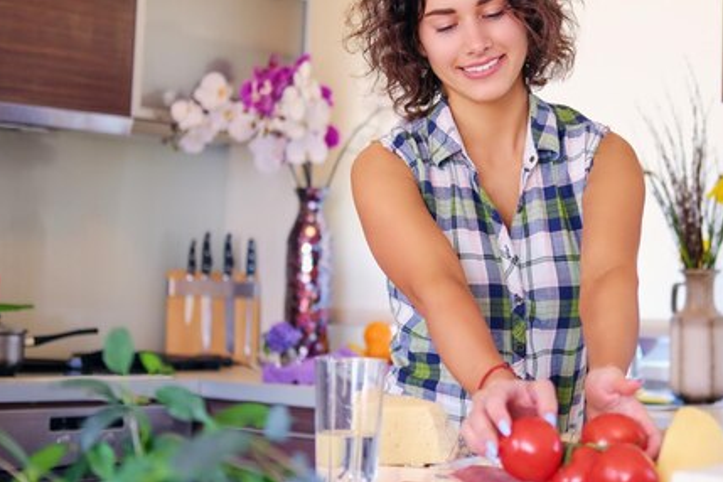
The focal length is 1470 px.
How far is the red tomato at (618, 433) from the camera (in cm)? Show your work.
Opposite edges: (581, 433), (648, 437)
Actual size across the view ≈ 5.7 cm
Apparent size = √((648 − 581)² + (437 − 433)²) = 67 px
Depth = focal length × actual size ÷ apparent size = 1470 × 5.7 ÷ 67 = 125.1 cm
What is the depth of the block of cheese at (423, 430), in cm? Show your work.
Opposite edges: (379, 430), (458, 430)
Actual size across the view ≈ 8.4 cm
Apparent size = 458 − 379 = 79 px
Depth = focal length × actual size ÷ apparent size = 1470 × 8.4 ÷ 79 = 156.3 cm
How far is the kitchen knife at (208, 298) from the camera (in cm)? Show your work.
Opposite edges: (205, 232), (207, 347)
Actual size across the view ≈ 34.1 cm
Apparent size = √((207 − 205)² + (347 − 232)²) = 115 px
Depth = focal length × actual size ÷ apparent size = 1470 × 34.1 ÷ 115 = 435.9 cm
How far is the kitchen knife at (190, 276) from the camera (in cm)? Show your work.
Opposite edges: (192, 239), (188, 323)
Actual size across the view ≈ 25.1 cm
Apparent size = √((192 − 188)² + (323 − 239)²) = 84 px
Depth = focal length × actual size ÷ apparent size = 1470 × 25.1 ÷ 84 = 439.2 cm
